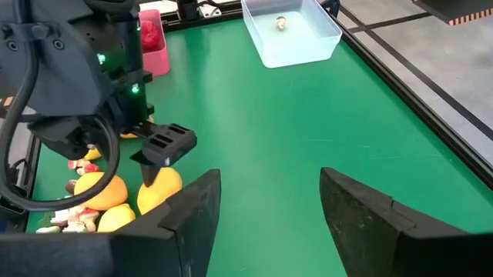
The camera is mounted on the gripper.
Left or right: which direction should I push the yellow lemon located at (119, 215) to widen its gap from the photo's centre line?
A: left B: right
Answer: A
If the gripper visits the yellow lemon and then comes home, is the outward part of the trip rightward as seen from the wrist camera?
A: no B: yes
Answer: A
